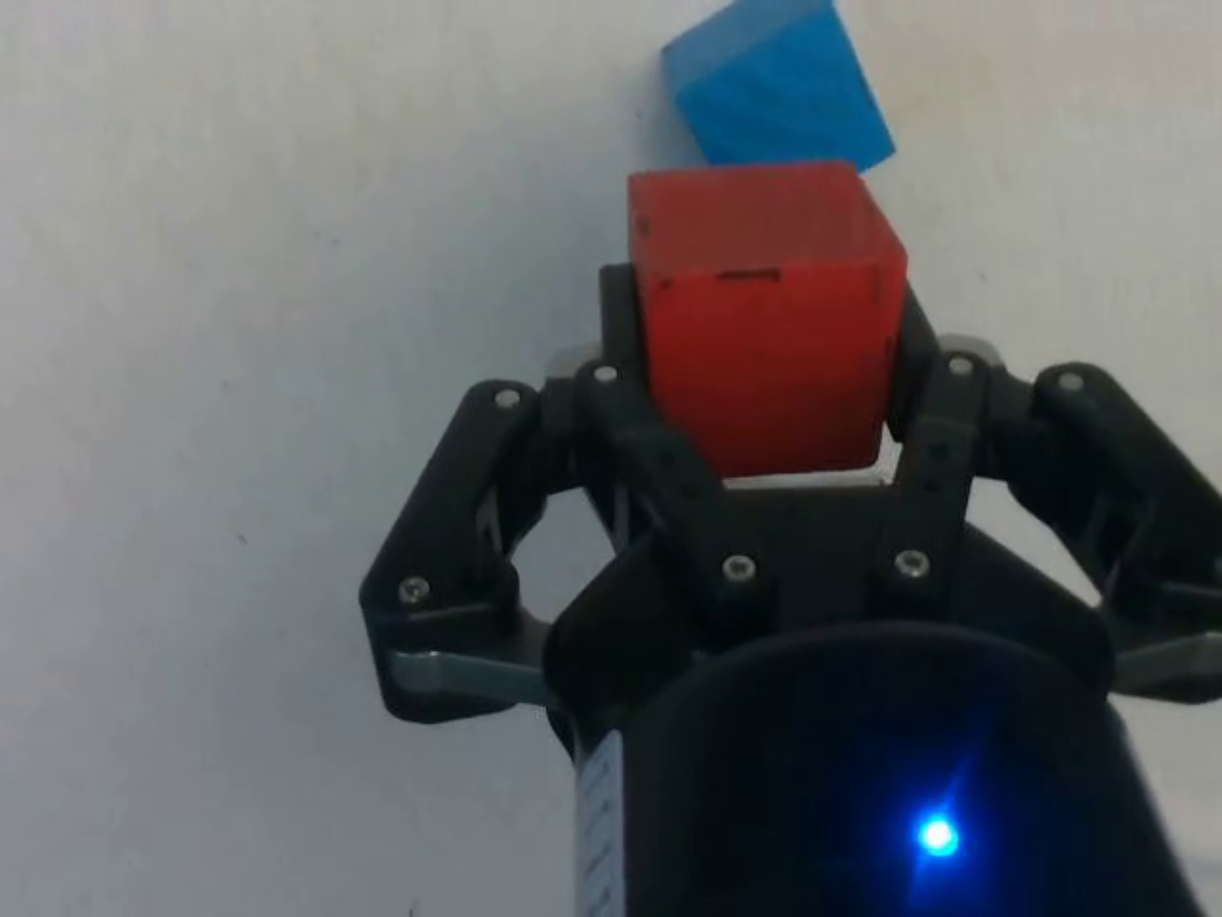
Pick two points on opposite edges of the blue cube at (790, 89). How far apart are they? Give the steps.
Physical size ≈ 4.9 cm
Endpoints: (692, 133), (857, 60)
Size in pixels = √((857 - 692)² + (133 - 60)²) = 180 px
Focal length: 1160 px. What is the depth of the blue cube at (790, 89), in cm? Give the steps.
Depth = focal length × physical size / size in pixels = 1160 × 4.9 / 180 = 31.6 cm
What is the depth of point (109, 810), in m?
0.56
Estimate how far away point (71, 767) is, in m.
0.54
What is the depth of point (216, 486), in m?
0.45
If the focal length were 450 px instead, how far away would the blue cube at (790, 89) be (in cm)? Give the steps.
Depth = focal length × physical size / size in pixels = 450 × 4.9 / 180 = 12.2 cm
